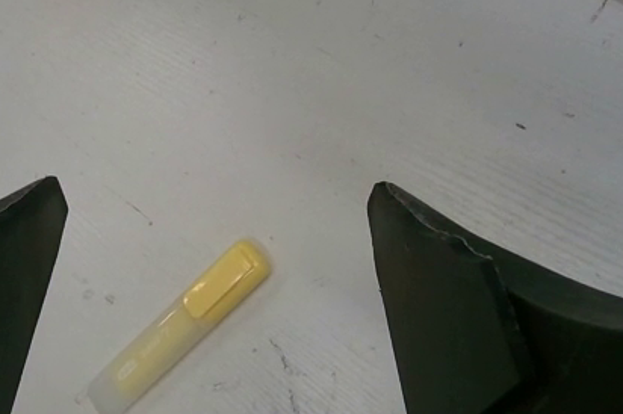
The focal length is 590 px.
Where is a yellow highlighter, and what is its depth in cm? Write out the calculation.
Pixel: (180, 328)
Edges: (96, 407), (263, 249)
Span in pixels = √((263 - 96)² + (407 - 249)²) = 230 px
Physical span ≈ 12.5 cm
Distance from the camera = focal length × physical span / span in pixels = 590 × 12.5 / 230 = 32.1 cm
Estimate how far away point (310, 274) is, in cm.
30.0
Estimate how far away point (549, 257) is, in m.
0.27
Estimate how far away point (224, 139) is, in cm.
33.7
